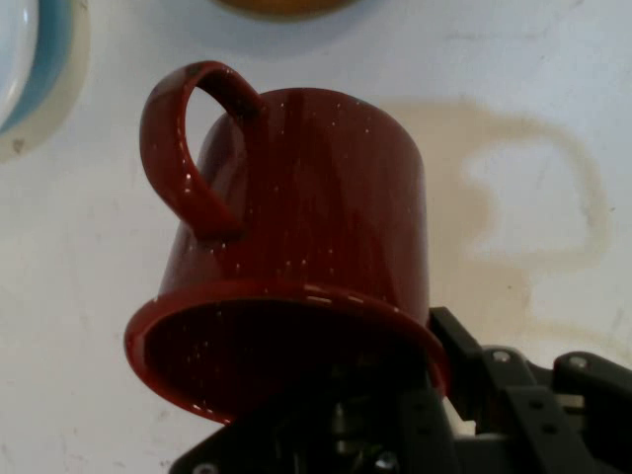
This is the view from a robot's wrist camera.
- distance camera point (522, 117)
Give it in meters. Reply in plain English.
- Around 0.284 m.
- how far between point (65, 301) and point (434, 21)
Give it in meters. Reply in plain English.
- I get 0.256 m.
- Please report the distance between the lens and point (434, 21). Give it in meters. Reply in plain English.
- About 0.284 m.
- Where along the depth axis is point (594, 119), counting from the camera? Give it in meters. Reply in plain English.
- 0.279 m or so.
